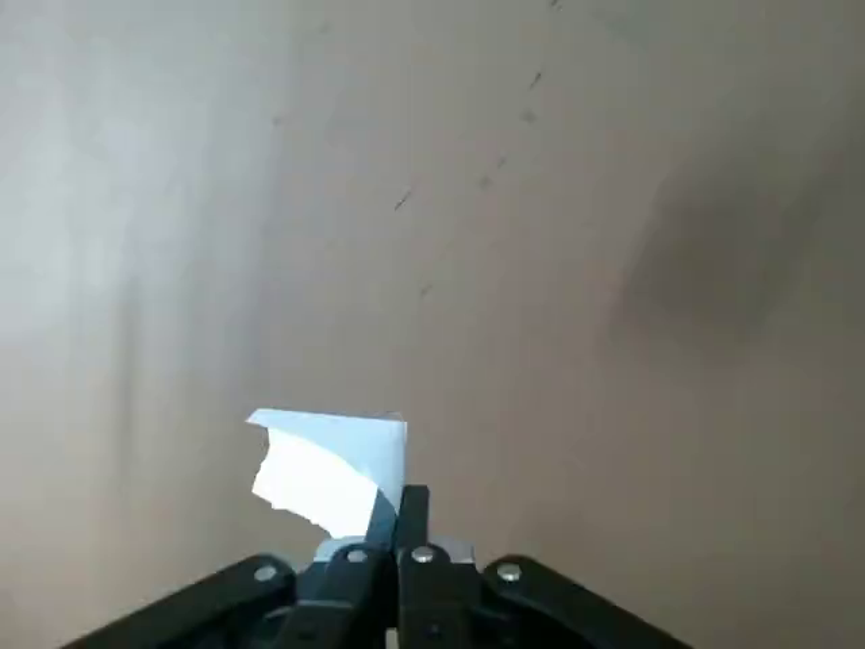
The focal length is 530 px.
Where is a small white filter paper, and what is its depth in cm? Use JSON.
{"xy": [329, 463], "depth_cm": 15.9}
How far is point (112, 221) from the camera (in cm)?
33.3
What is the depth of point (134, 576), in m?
0.447
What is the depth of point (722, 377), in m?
0.330
